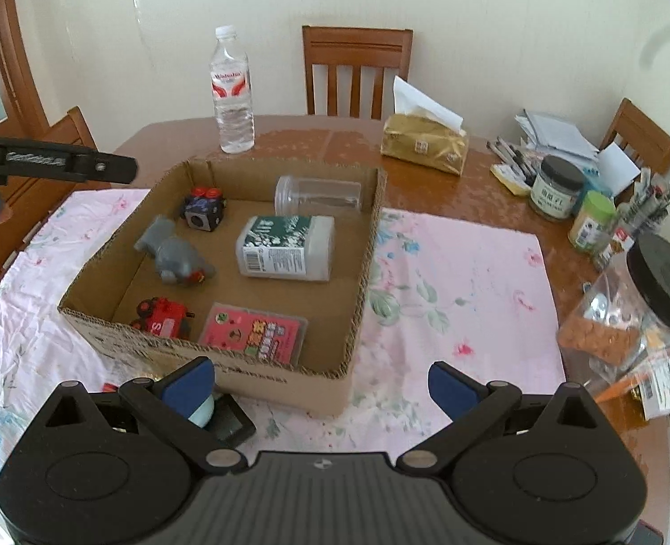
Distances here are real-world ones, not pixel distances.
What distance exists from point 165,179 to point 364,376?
309 mm

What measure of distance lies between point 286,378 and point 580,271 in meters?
0.385

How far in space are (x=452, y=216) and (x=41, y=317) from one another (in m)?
0.539

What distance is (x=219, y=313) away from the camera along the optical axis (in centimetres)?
27.3

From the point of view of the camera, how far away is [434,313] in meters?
0.304

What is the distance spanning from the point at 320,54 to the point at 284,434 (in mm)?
1179

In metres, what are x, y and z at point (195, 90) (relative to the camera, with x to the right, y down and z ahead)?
(-0.591, -0.790, 1.190)

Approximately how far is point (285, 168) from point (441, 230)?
0.645 feet

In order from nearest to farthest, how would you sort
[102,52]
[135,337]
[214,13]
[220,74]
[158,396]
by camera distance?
[158,396] < [135,337] < [220,74] < [214,13] < [102,52]

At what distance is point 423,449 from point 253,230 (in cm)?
26.3

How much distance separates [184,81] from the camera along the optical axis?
3.798 feet

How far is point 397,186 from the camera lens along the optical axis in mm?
451

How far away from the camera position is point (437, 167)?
475 mm

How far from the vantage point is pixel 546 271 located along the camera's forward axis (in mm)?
344

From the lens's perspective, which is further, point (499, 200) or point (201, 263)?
point (499, 200)

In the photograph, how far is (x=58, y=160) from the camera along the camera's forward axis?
0.121 m

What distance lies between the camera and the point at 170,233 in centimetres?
30.2

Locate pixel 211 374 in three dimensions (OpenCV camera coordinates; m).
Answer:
(-0.049, 0.040, 0.121)

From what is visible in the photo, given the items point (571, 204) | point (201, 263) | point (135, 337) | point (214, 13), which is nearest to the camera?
point (135, 337)

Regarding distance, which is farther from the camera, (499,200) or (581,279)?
(499,200)

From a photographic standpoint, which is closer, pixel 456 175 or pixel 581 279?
pixel 581 279

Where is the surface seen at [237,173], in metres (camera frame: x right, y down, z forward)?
(-0.117, -0.121, 0.379)

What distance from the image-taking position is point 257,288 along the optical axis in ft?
0.997
